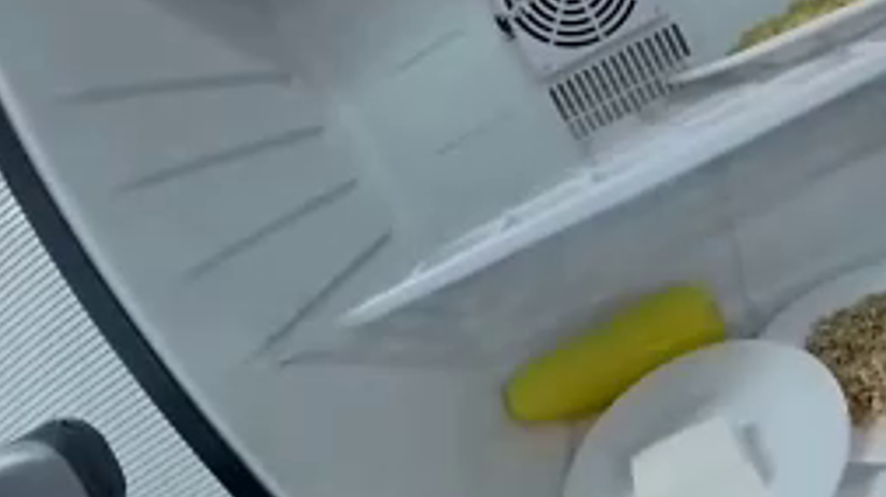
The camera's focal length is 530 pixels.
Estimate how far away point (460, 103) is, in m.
0.326
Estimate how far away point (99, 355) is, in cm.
71.0
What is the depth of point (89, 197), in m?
0.157
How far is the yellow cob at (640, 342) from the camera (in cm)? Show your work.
Real span ≈ 16.2 cm
Edges: (512, 419), (716, 297)
Span in the image = √((716 - 512)² + (419 - 297)²) = 238 px
Depth = focal length × real span / span in the image = 530 × 16.2 / 238 = 36.1 cm
